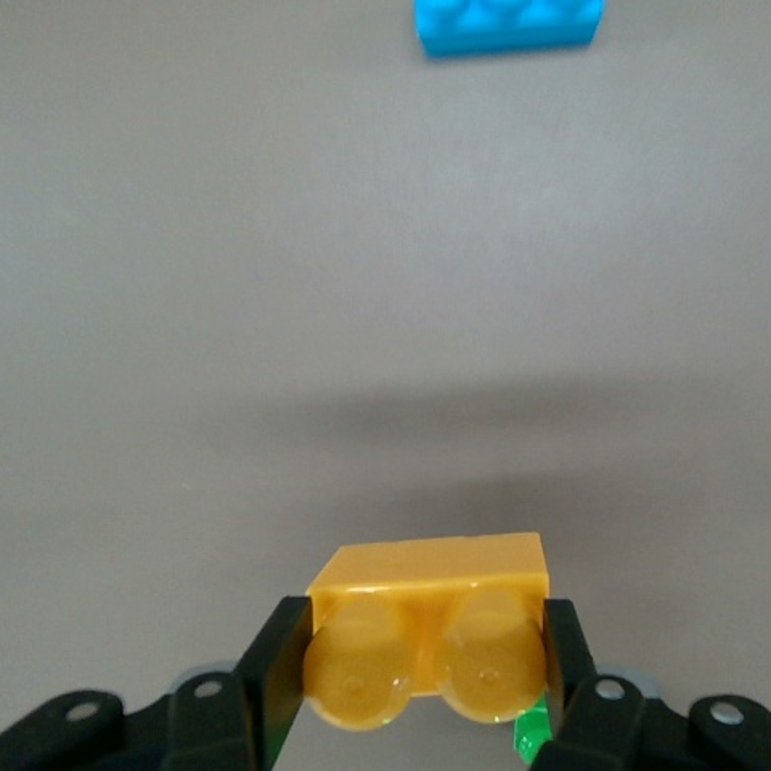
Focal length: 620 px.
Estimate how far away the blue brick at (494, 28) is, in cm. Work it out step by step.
Real size ~ 9.3 cm
Edges: (416, 28), (595, 28)
Size in pixels = 595 - 416 = 179 px
Distance = focal length * real size / size in pixels = 620 * 9.3 / 179 = 32.2 cm
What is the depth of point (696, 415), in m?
0.37
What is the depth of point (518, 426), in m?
0.38
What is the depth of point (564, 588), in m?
0.40
